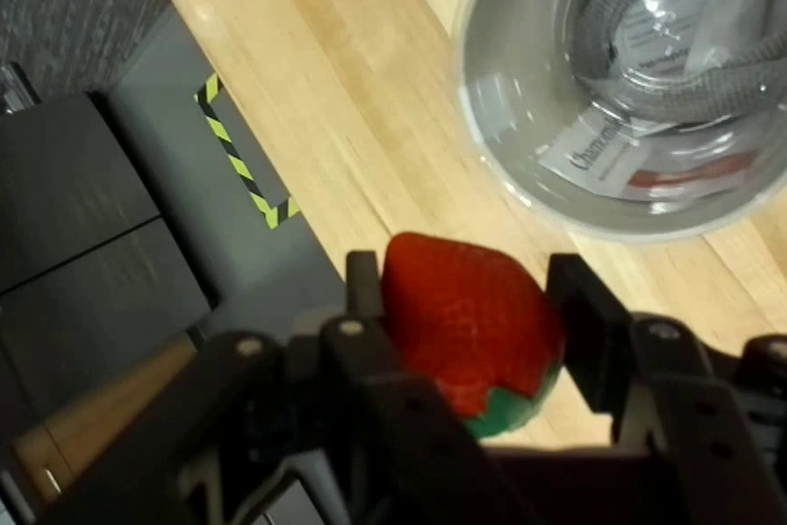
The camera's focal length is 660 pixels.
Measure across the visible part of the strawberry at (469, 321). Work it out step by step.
Real span ≈ 5.3 cm
Opposite edges: (389, 241), (545, 397)
Span in the image = √((545 - 389)² + (397 - 241)²) = 221 px
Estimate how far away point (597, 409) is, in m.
0.139
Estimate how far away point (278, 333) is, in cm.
247.0
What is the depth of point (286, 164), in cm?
46.3
